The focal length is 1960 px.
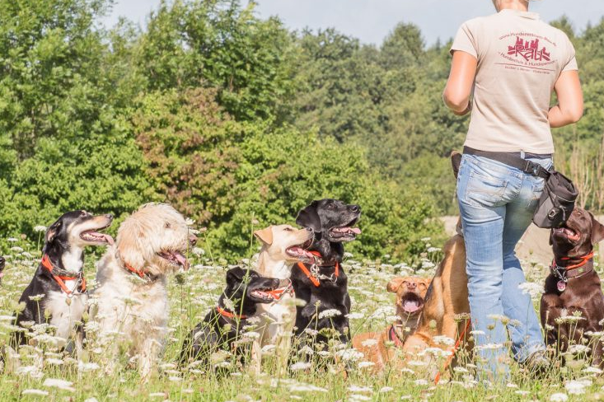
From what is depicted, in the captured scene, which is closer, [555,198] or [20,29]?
[555,198]

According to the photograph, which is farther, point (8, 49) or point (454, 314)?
point (8, 49)

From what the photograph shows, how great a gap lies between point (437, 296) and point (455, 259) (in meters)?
0.28

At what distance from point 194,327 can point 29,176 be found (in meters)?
40.7

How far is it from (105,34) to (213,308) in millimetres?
50019

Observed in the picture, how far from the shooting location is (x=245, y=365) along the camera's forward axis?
1266cm

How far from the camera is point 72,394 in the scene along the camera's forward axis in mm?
9686

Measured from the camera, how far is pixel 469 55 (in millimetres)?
11571

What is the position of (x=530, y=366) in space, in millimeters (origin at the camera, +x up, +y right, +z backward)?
(-1021, 1410, -12124)

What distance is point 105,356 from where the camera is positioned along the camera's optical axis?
11154 mm

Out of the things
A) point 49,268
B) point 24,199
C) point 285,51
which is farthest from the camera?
point 285,51

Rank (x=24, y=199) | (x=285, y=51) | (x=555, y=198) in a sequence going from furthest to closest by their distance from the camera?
(x=285, y=51), (x=24, y=199), (x=555, y=198)

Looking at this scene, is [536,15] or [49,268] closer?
[536,15]

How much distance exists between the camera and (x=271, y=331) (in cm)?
1476

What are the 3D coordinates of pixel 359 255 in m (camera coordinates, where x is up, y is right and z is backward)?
(-1.25, 1.31, -44.70)

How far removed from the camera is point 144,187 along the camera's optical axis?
5894 centimetres

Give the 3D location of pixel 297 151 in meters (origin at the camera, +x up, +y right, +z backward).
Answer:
(1.53, -0.15, -60.37)

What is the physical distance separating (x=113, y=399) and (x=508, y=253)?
397 centimetres

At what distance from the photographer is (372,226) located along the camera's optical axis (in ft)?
172

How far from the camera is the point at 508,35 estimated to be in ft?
38.0

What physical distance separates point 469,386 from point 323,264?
4.89 metres

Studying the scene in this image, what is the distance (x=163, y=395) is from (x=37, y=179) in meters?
46.1

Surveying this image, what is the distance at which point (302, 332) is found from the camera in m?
13.6
